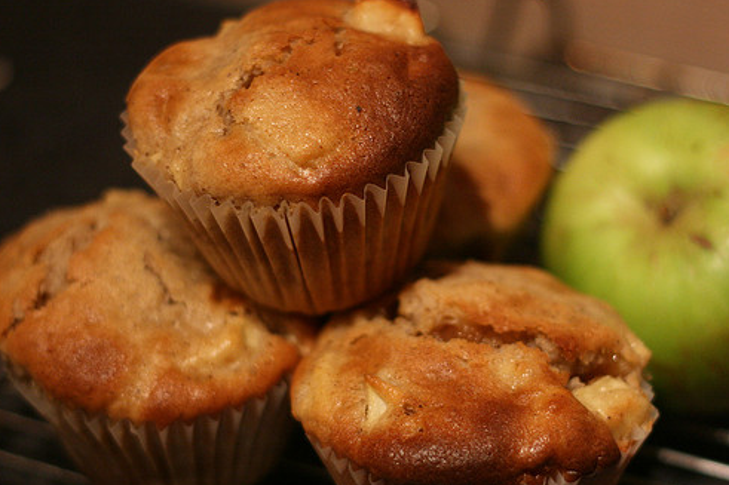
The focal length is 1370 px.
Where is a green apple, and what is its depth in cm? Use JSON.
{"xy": [713, 246], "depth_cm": 31.4}
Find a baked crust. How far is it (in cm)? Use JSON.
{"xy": [475, 380], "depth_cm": 27.9}
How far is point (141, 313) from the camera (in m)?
0.299
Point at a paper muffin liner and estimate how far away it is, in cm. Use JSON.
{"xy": [316, 235], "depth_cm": 28.8}
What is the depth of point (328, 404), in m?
0.282
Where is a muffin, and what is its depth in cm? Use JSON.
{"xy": [141, 350], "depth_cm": 29.3}
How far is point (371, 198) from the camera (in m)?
0.286
